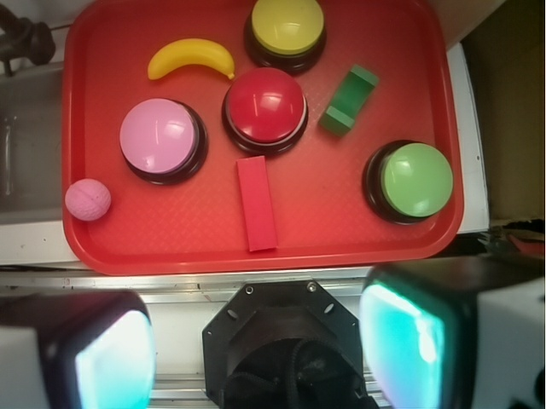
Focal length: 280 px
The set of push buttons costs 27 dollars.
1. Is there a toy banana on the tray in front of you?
Yes, there is a yellow toy banana on the tray.
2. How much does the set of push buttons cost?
The set of push buttons costs 27 dollars.
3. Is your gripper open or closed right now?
It is open.
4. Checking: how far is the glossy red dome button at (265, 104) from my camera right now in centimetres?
25.1 centimeters
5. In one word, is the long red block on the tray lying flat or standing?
Flat
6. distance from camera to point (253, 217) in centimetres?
26.9 centimeters
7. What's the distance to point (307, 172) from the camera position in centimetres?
28.8 centimeters
